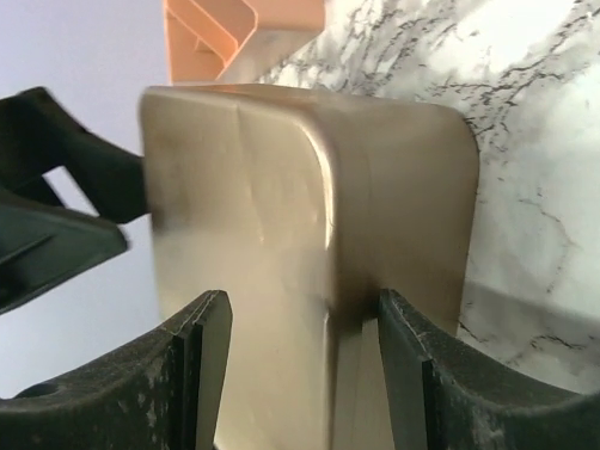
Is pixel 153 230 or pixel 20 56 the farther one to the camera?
pixel 20 56

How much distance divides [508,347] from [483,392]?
0.298ft

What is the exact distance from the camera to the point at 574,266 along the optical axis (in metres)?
0.119

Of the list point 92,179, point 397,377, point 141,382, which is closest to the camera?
point 141,382

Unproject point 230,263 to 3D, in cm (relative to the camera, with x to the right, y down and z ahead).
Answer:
(-2.8, 1.6, 19.2)

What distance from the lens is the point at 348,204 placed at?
0.128 metres

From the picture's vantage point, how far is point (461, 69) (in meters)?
0.160

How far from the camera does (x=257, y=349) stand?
0.183m

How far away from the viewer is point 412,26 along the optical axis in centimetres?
19.0

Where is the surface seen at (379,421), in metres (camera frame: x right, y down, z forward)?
(0.027, 0.067, 0.157)

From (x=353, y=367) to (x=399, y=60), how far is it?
0.133 meters

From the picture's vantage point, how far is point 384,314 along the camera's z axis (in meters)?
0.126

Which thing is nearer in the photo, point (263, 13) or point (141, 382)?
point (141, 382)

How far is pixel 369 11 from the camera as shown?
0.227m

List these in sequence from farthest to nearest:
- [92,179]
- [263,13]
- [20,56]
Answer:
1. [20,56]
2. [92,179]
3. [263,13]

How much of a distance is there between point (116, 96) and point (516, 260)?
75.2 cm

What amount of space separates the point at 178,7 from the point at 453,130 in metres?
0.341

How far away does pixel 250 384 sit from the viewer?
0.194 m

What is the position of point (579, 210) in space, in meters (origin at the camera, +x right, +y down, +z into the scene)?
(0.072, -0.004, 0.117)

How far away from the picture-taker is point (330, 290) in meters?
0.134

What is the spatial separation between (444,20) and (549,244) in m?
0.090

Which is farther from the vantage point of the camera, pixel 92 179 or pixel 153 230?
pixel 92 179

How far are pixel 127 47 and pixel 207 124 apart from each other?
2.182 ft
